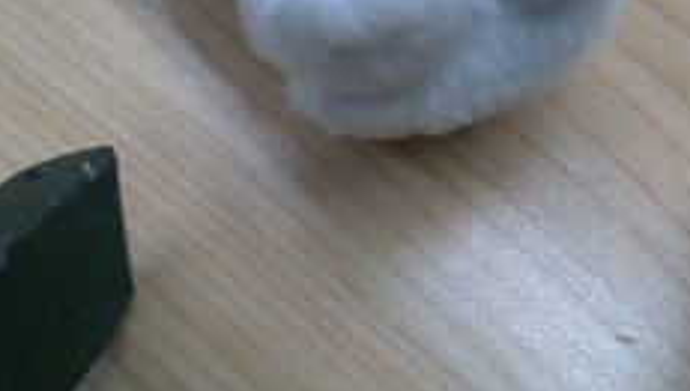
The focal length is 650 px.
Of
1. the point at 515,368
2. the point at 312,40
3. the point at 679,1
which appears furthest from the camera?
the point at 679,1

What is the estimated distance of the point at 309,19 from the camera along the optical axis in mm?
62

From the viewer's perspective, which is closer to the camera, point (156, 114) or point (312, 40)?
point (312, 40)

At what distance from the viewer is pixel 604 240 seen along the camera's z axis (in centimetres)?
9.9

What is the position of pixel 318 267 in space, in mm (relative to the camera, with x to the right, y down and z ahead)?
(-4, 11, 101)

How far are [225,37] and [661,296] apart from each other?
0.276 ft

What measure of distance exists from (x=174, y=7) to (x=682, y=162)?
93mm

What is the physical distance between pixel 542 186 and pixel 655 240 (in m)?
0.019

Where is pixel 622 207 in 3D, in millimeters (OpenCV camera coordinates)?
(44, 2, 101)

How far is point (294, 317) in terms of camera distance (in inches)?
3.86

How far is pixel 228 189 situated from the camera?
4.18 inches

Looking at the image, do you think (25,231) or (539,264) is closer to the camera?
(25,231)

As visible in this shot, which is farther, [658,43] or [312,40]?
[658,43]

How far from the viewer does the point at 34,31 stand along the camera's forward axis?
0.393ft

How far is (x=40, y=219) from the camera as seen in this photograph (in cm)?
6.9

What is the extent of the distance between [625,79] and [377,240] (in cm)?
5.2

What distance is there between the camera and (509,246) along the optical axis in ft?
0.327

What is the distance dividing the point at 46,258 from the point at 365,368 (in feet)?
0.150

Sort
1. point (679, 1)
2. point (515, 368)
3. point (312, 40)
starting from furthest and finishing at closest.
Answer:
point (679, 1), point (515, 368), point (312, 40)

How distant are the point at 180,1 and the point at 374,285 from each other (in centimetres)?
6.4

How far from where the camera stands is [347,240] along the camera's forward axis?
10.2 cm

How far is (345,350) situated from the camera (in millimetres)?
96

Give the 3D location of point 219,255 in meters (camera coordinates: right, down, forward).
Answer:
(-0.019, 0.009, 0.102)
